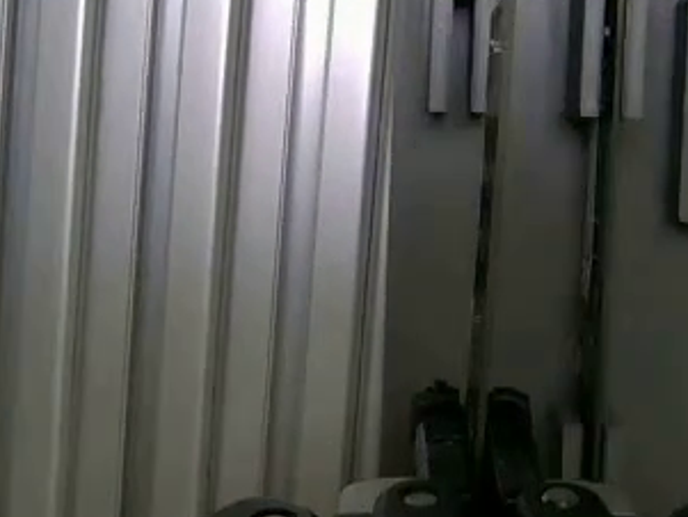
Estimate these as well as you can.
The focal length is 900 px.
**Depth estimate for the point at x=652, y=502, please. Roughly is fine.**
10 in, roughly.

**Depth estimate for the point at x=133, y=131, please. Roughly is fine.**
10 in, roughly.

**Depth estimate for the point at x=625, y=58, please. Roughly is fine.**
8 in, roughly.

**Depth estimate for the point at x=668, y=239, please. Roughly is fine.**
9 in, roughly.

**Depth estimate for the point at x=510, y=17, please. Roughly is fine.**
9 in, roughly.

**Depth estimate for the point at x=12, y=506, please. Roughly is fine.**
10 in, roughly.

